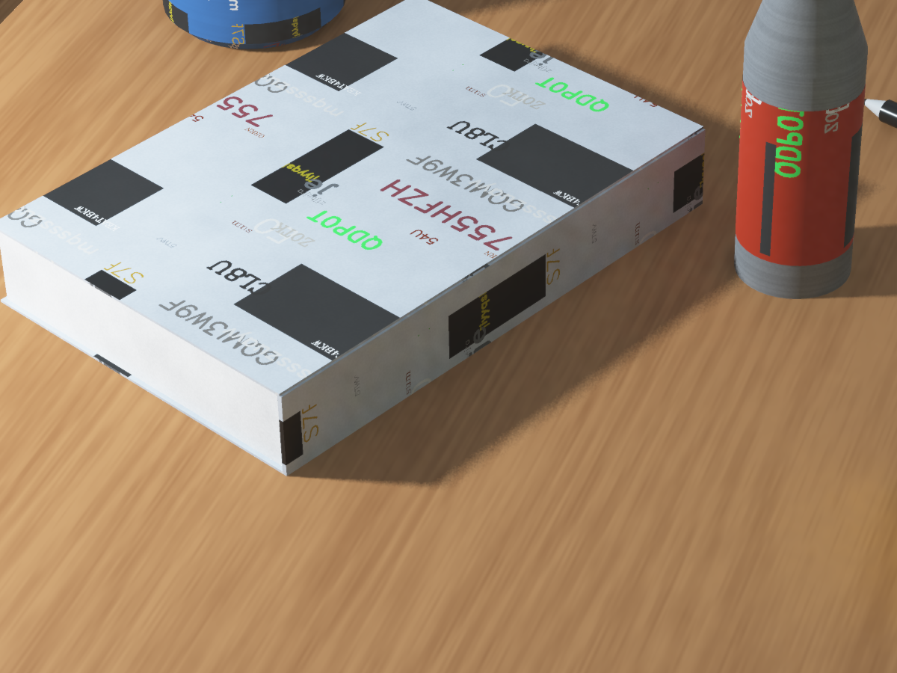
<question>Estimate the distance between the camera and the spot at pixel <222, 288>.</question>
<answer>101.2 cm</answer>
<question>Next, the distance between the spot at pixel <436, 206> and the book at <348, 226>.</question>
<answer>3.4 cm</answer>
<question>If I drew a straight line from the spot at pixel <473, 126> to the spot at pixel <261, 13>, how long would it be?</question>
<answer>14.5 cm</answer>
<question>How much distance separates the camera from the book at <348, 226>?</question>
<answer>104.1 cm</answer>
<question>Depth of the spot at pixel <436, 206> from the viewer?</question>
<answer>105.1 cm</answer>
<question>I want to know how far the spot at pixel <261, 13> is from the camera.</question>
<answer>119.6 cm</answer>
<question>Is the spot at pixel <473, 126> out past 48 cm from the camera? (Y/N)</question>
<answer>Y</answer>
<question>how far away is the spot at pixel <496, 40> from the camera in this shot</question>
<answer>114.6 cm</answer>
